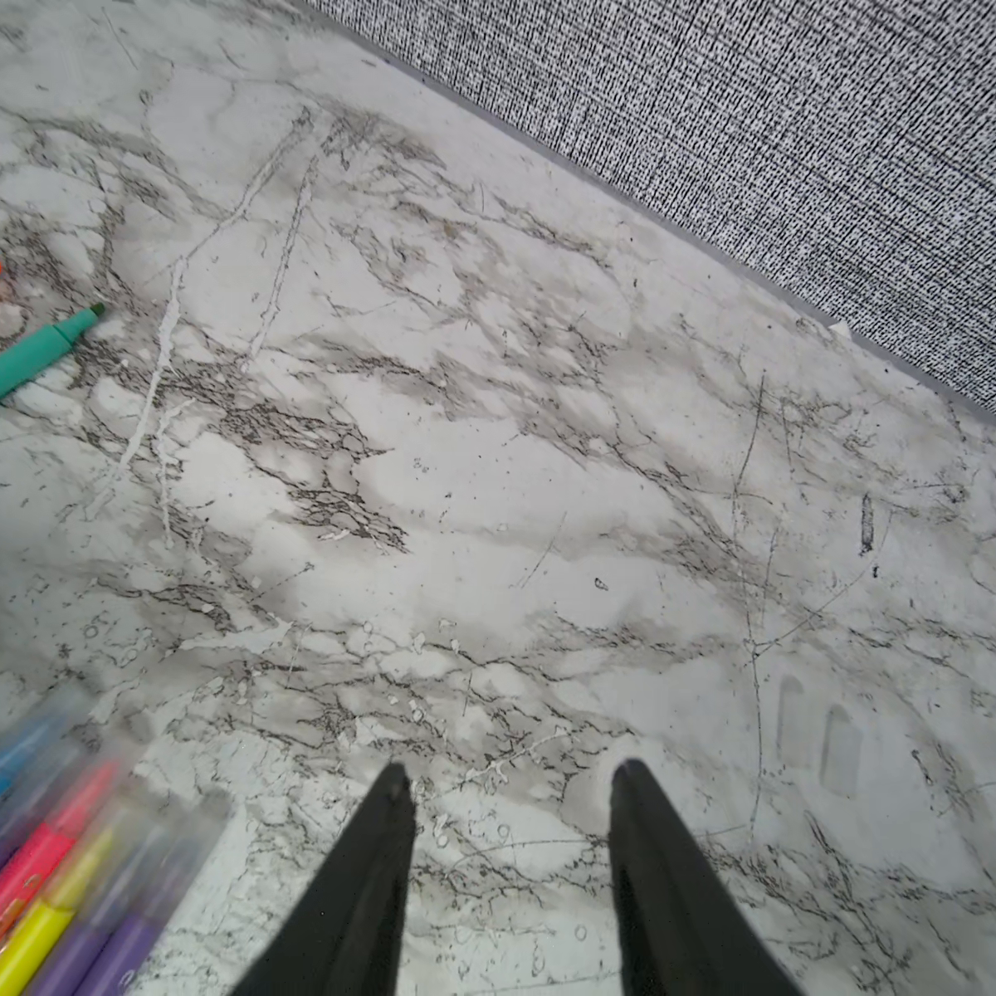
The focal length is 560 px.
the yellow pen located at column 124, row 821 vert. offset from the gripper's centerline, wrist cam: Down by 128 millimetres.
the outer purple pen located at column 130, row 945 offset above or below gripper aim (wrist camera): Down by 153 millimetres.
the outer purple pen located at column 130, row 945 depth (from camera): 211 millimetres.
planar TCP move to the green pen located at column 41, row 347: Left by 245 millimetres, up by 19 millimetres.
the yellow pen located at column 124, row 821 sideways distance from gripper: Left by 161 millimetres.
